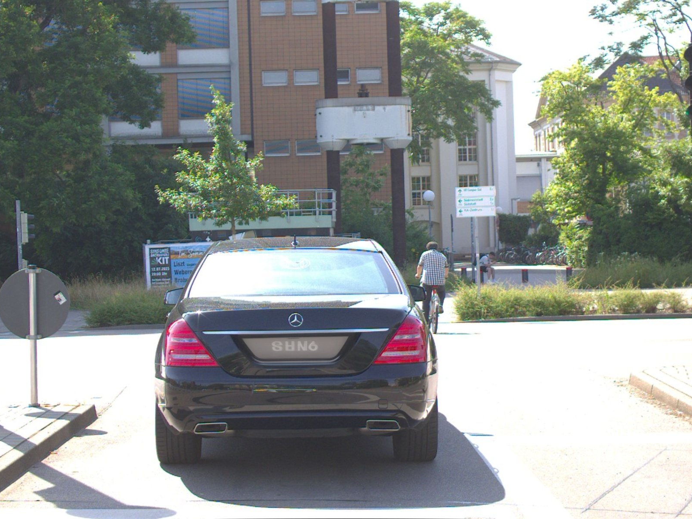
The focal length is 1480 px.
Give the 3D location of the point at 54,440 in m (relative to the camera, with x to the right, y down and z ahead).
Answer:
(-2.05, 1.27, 10.41)

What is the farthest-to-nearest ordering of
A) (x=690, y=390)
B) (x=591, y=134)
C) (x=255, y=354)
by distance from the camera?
(x=591, y=134) > (x=690, y=390) > (x=255, y=354)

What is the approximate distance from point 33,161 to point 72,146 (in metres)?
5.08

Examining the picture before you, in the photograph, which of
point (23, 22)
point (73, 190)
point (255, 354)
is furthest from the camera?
point (73, 190)

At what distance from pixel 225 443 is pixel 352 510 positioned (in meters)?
1.05

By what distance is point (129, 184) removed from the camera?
1994 inches

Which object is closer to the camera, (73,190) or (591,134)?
(73,190)

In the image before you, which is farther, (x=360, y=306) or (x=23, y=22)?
(x=23, y=22)

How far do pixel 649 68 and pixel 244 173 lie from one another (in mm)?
37035

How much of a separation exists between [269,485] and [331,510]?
0.94 metres

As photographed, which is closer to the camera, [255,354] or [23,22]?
[255,354]

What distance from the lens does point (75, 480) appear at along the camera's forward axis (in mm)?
9229

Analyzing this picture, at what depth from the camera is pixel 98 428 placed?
12.0 metres

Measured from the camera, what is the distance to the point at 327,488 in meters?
9.03

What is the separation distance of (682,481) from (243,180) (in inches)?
1173

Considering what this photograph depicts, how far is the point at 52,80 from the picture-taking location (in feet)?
168

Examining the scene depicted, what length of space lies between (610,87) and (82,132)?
91.6 feet

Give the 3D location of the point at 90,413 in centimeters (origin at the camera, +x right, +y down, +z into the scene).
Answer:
(-208, 124, 1205)

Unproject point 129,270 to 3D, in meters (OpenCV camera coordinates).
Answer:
(-8.31, 0.42, 56.99)

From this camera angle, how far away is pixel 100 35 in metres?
63.2

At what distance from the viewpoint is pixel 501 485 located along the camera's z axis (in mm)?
9206

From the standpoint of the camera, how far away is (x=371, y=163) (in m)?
64.2

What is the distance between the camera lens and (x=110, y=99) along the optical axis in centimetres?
5147
